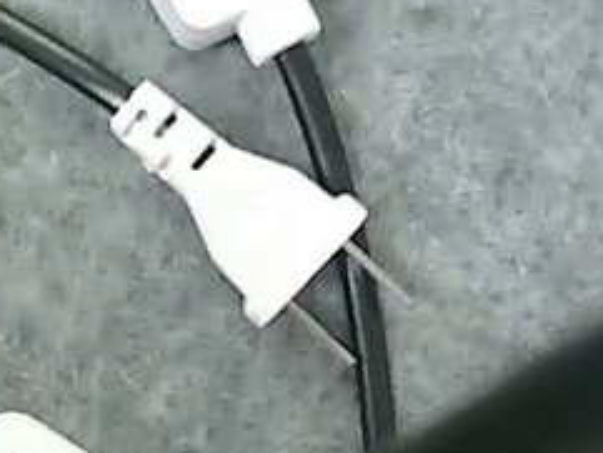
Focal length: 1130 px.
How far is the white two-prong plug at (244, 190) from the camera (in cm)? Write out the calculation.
Physical span ≈ 3.8 cm
Endpoints: (154, 86), (316, 274)
Apparent span = sqrt((316 - 154)^2 + (274 - 86)^2) = 248 px
Depth = focal length * physical span / apparent span = 1130 * 3.8 / 248 = 17.3 cm
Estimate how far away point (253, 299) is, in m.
0.178
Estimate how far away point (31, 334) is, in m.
0.188
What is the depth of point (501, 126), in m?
0.193
